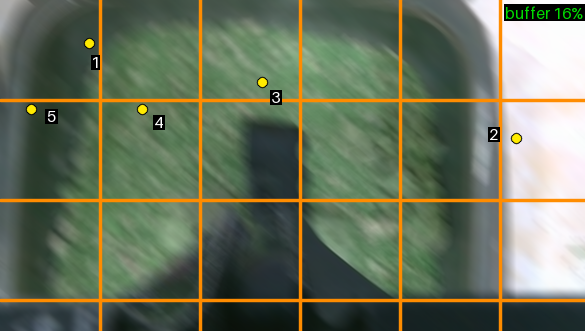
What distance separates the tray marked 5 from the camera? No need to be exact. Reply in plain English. 202 millimetres, roughly.
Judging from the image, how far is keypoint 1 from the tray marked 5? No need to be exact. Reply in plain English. About 83 millimetres.
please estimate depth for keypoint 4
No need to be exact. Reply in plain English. The depth is 278 millimetres.
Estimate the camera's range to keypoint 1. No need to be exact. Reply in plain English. Looks like 269 millimetres.
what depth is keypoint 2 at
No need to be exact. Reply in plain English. Close to 303 millimetres.
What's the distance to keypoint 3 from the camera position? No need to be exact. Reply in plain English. Depth: 284 millimetres.
